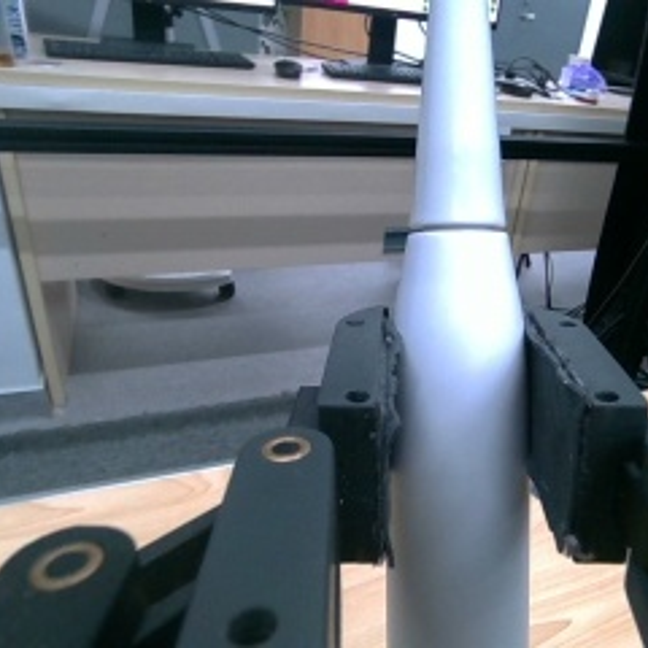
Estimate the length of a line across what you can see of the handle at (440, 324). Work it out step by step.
Actual size ≈ 2.1 cm
Endpoints: (395, 324), (522, 324)
Size in the image = 522 − 395 = 127 px
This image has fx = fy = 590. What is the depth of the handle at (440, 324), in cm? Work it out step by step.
Distance from the camera = focal length × actual size ÷ size in the image = 590 × 2.1 ÷ 127 = 9.8 cm
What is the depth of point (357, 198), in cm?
136.1
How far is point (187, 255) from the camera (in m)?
1.281
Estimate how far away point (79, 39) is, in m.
1.293
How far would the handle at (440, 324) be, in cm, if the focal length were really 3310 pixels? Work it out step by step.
Distance from the camera = focal length × actual size ÷ size in the image = 3310 × 2.1 ÷ 127 = 54.7 cm
